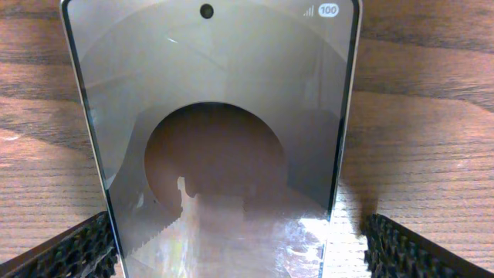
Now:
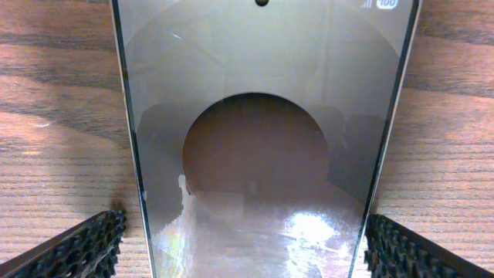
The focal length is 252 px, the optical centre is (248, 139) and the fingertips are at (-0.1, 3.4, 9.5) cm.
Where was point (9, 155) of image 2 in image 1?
out of view
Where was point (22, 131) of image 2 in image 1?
out of view
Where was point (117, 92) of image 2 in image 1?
[79, 104]
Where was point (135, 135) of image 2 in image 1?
[97, 146]
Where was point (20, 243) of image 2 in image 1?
out of view
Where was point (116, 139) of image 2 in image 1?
[83, 149]
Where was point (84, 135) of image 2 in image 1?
[53, 146]
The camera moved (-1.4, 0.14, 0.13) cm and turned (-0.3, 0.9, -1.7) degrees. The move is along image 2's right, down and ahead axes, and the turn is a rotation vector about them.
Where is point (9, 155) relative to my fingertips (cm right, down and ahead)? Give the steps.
Same point in image 1: out of view, so can't triangulate
Depth by eye: about 8.8 cm
Right of the camera = (x - centre x) * depth / focal length = (9 - 248) * 8.8 / 252 = -8.3 cm
Down from the camera = (y - centre y) * depth / focal length = (155 - 139) * 8.8 / 252 = 0.6 cm
Offset = (right, down, depth) - fingertips = (-8.3, 0.6, 8.8) - (-0.1, 3.4, 9.5) = (-8.2, -2.8, -0.7) cm
If I closed now, would that point be between the fingertips? no
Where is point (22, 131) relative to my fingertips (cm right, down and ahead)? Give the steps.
Same point in image 1: out of view, so can't triangulate
Depth by eye: about 8.4 cm
Right of the camera: about -7.7 cm
Down from the camera: about -0.3 cm
Offset = (right, down, depth) - fingertips = (-7.7, -0.3, 8.4) - (-0.1, 3.4, 9.5) = (-7.6, -3.7, -1.1) cm
If I closed now, would that point be between the fingertips? no
